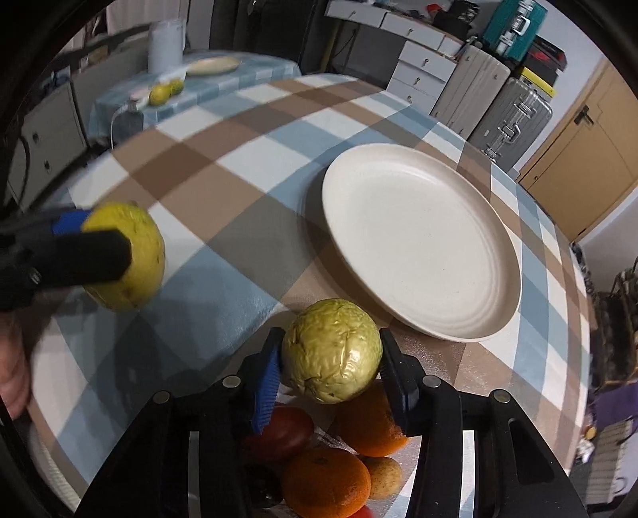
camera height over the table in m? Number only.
0.14

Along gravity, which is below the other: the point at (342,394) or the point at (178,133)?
point at (178,133)

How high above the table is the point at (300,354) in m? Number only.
0.05

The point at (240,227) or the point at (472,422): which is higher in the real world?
point at (472,422)

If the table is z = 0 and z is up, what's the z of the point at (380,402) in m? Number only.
0.03

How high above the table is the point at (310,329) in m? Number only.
0.05

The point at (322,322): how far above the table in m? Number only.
0.05

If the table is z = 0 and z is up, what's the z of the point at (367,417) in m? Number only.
0.03

